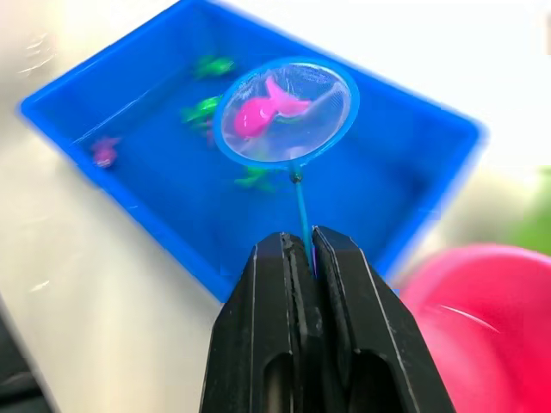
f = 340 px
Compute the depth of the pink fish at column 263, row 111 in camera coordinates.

That's 0.178 m.

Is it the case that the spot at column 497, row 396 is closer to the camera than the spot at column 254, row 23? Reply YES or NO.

YES.

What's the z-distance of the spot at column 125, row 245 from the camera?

Approximately 0.270 m.

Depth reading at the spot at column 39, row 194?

The spot at column 39, row 194 sits about 0.307 m away.

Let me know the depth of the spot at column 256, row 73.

0.190 m, roughly.

